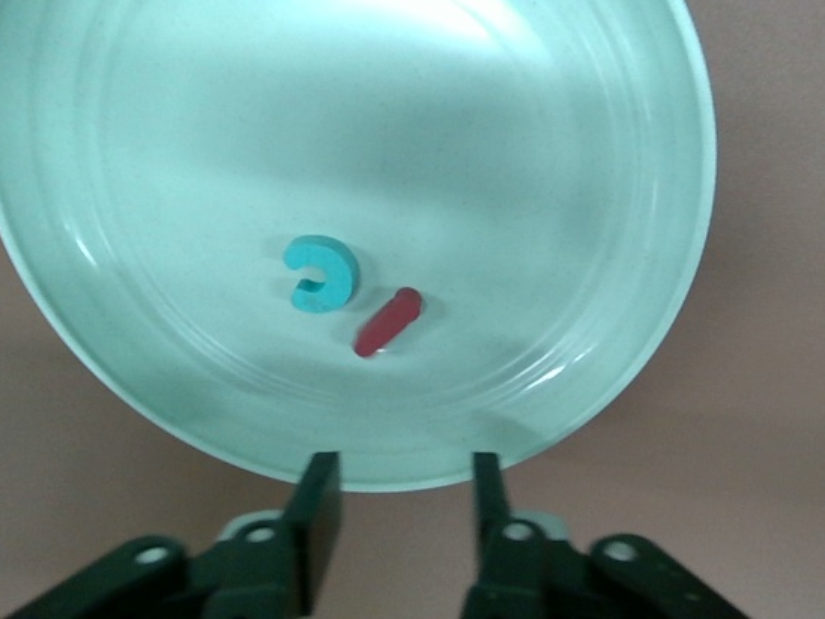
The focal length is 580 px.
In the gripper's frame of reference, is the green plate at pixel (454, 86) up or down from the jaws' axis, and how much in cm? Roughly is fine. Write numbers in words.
Up: eleven centimetres.

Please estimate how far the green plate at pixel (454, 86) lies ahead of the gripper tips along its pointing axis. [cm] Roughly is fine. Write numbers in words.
One centimetre.

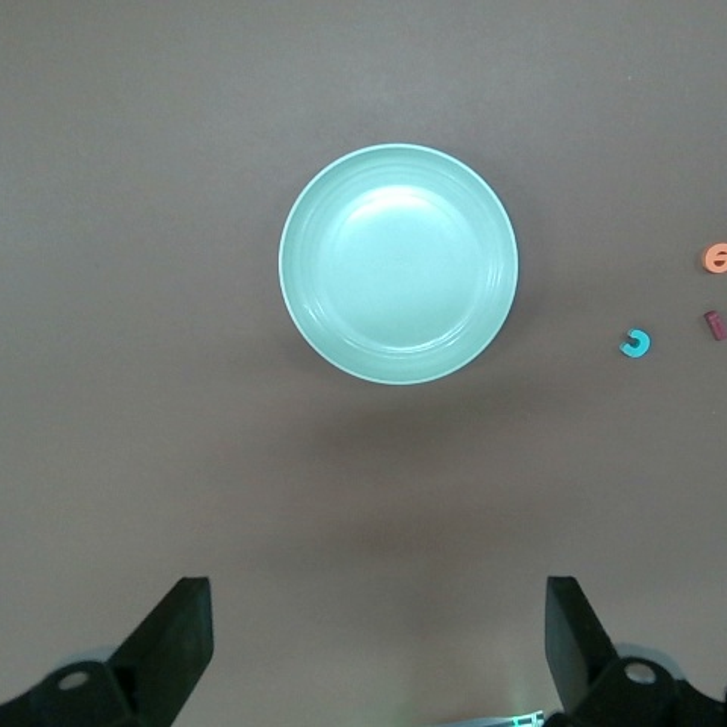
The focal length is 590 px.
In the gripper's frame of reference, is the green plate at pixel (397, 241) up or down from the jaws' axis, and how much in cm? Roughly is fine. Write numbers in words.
Up: fourteen centimetres.

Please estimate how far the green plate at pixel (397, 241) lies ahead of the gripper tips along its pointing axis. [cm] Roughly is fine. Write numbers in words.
Thirty-five centimetres.

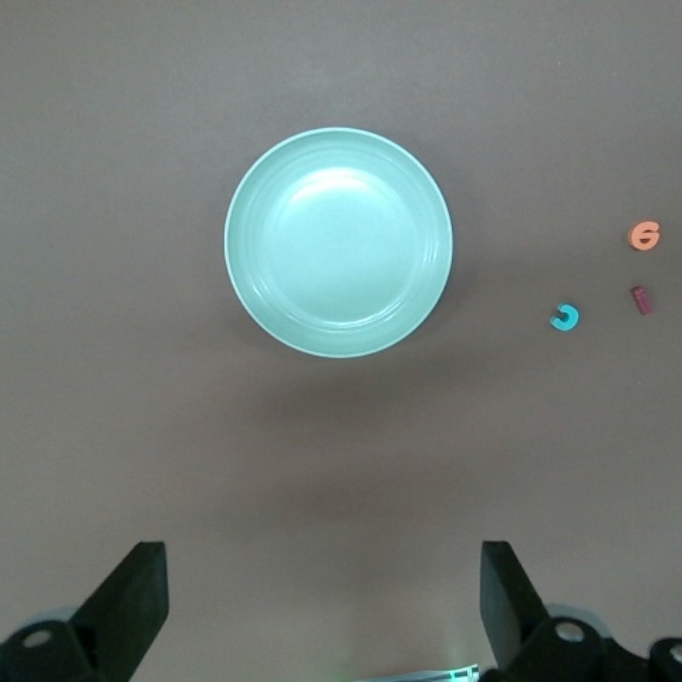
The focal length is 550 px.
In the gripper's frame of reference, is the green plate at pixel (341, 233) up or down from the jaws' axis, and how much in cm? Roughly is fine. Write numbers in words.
Up: thirteen centimetres.

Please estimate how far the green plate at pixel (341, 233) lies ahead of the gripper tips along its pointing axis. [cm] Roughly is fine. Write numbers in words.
Thirty-four centimetres.

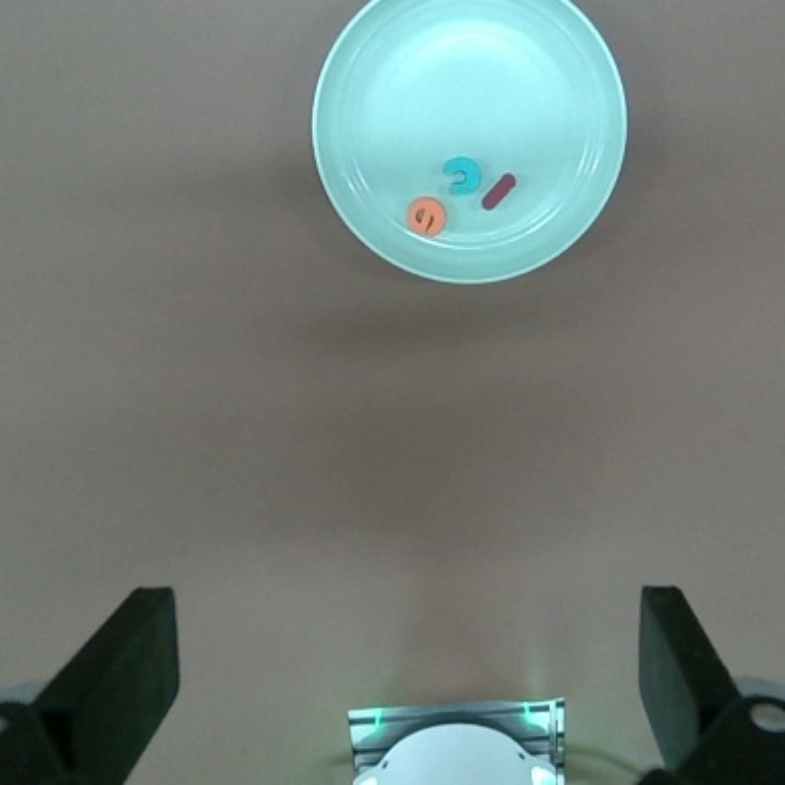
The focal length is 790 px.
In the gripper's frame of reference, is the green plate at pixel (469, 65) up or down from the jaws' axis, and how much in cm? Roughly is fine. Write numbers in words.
Up: nineteen centimetres.

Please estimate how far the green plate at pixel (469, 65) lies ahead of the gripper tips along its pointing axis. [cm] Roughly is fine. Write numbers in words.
Thirty-five centimetres.

